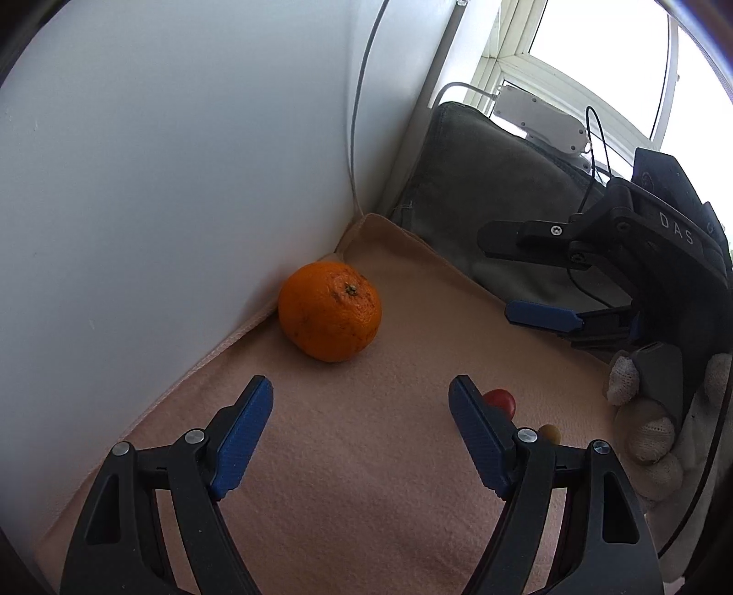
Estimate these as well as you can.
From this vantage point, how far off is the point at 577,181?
8.8in.
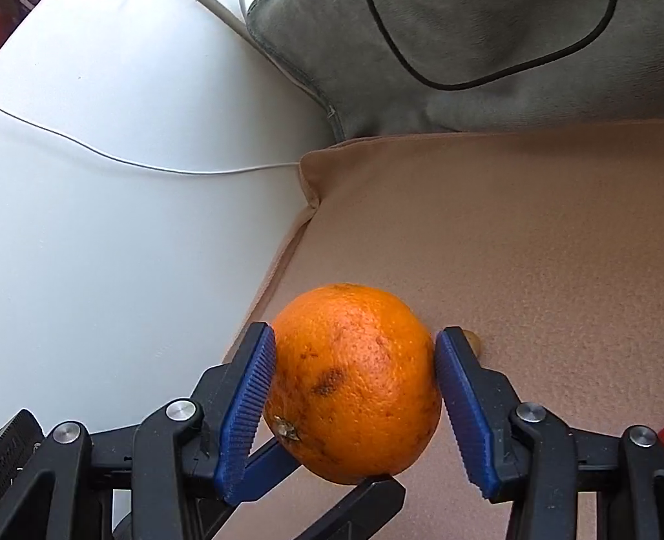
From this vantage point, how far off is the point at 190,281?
15.9in.
